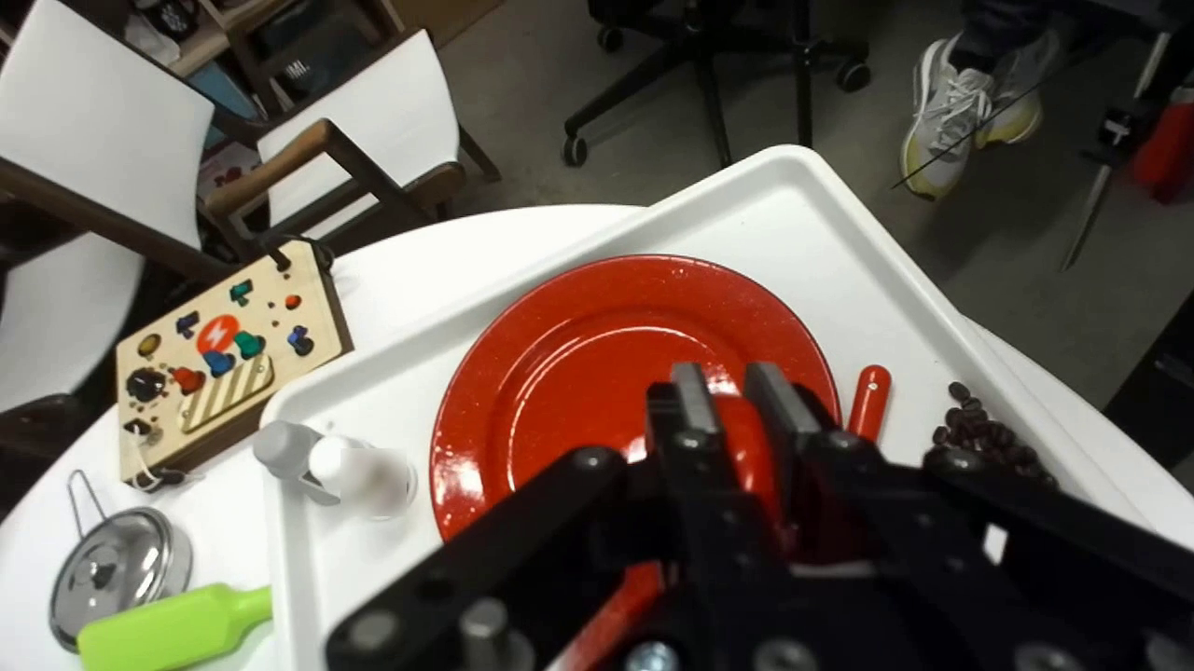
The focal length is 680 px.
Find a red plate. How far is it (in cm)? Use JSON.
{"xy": [636, 313], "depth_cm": 48.7}
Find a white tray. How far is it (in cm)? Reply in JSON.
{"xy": [769, 220], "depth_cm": 51.4}
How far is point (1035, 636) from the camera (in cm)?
7.6
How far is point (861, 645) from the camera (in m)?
0.08
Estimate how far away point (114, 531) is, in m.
0.51
